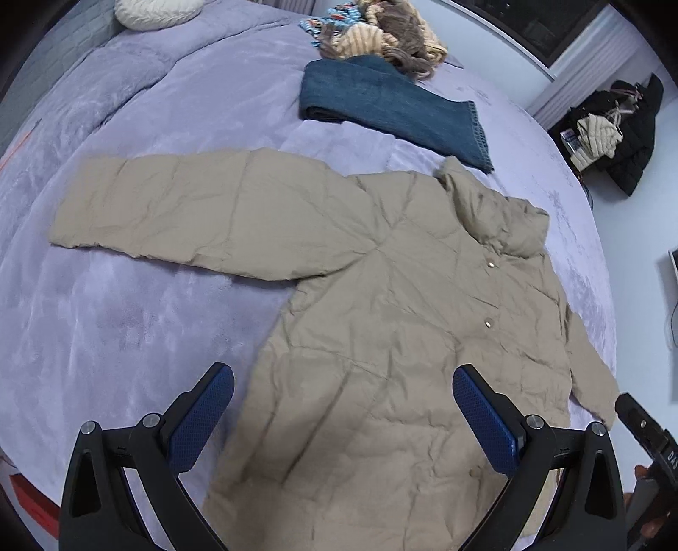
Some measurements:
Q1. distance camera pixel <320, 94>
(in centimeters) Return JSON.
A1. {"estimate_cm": 37.7}

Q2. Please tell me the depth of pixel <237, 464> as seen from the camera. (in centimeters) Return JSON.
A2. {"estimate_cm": 17.8}

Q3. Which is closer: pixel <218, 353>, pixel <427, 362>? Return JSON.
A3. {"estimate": "pixel <218, 353>"}

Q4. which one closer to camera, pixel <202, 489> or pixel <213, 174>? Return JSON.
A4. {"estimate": "pixel <202, 489>"}

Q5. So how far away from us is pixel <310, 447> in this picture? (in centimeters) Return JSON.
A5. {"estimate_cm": 20.1}

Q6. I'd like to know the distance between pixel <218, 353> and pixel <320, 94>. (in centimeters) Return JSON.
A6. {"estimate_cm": 44.5}

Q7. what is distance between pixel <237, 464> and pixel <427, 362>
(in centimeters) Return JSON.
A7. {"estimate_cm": 21.2}

